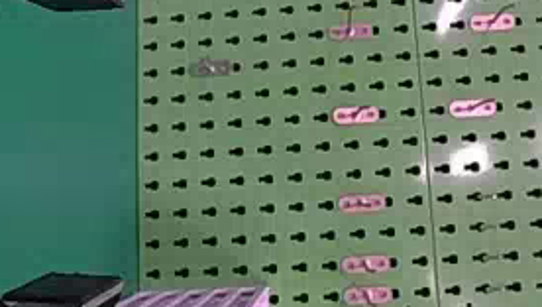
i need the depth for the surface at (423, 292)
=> 69.0 centimeters
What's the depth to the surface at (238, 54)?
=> 75.5 centimeters
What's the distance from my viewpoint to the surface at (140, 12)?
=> 78.6 centimeters
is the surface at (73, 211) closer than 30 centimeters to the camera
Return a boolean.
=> false
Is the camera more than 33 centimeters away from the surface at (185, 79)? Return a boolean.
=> true
